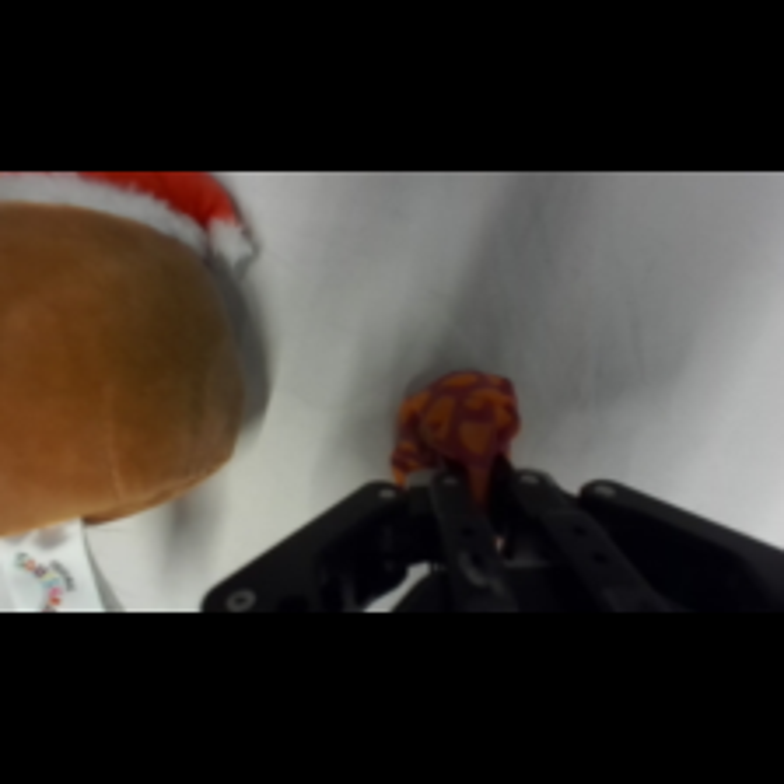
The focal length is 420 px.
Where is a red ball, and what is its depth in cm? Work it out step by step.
Location: (460, 418)
Edges: (397, 417), (510, 442)
Size in pixels = sqrt((510 - 397)^2 + (442 - 417)^2) = 116 px
Actual size: about 4.2 cm
Depth = focal length * actual size / size in pixels = 420 * 4.2 / 116 = 15.2 cm
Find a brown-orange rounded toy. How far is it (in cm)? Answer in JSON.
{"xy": [106, 369], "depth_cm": 10.6}
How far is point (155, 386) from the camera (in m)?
0.114
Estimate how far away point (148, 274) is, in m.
0.116
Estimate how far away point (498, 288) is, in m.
0.169
